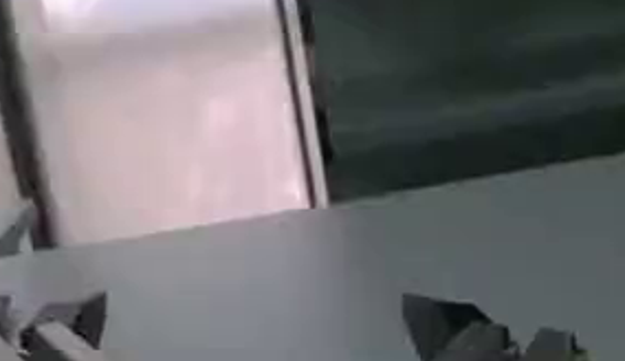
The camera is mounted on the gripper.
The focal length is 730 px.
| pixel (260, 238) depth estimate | 59 centimetres |
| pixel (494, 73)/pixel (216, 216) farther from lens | pixel (216, 216) |
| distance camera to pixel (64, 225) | 181 centimetres |
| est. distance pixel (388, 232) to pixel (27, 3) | 140 centimetres |
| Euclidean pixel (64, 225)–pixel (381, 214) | 139 centimetres |
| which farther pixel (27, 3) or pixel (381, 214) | pixel (27, 3) |
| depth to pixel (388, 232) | 56 centimetres |
